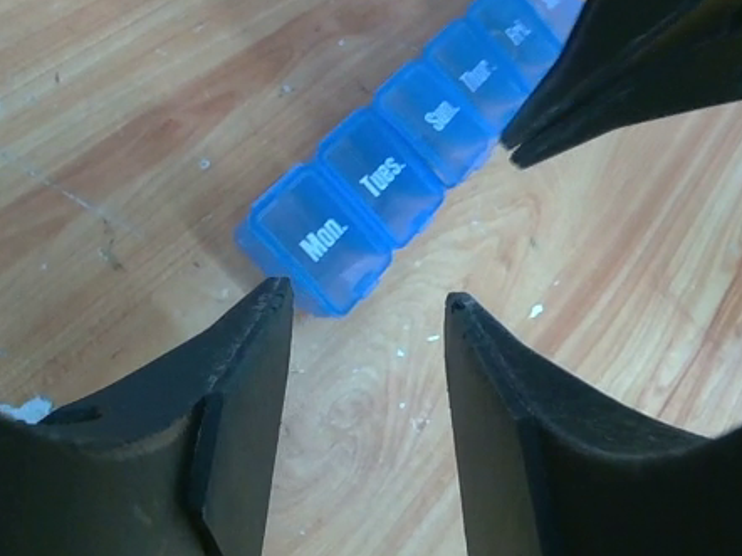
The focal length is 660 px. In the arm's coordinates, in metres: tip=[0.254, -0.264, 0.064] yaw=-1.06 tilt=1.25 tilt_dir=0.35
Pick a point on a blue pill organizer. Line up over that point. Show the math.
Blue pill organizer: pixel (328, 225)
Spot straight below the gripper: (314, 322)
Gap right in the picture ≈ 0.001 m
Gap up in the picture ≈ 0.027 m
Picture right, in the arm's axes = (cos(yaw), sin(yaw)) = (cos(-1.06), sin(-1.06)) = (0.489, -0.872)
Picture up, in the arm's axes = (-sin(yaw), cos(yaw)) = (0.872, 0.489)
Move = gap right * picture right + gap up * picture up = 0.001 * (0.489, -0.872) + 0.027 * (0.872, 0.489) = (0.024, 0.012) m
Goal = tip + move = (0.254, -0.264) + (0.024, 0.012) = (0.278, -0.252) m
Distance to move = sqrt(0.024^2 + 0.012^2) = 0.027 m
Lined up before moving (within 0.02 m)? 0.027 >= 0.02, so no
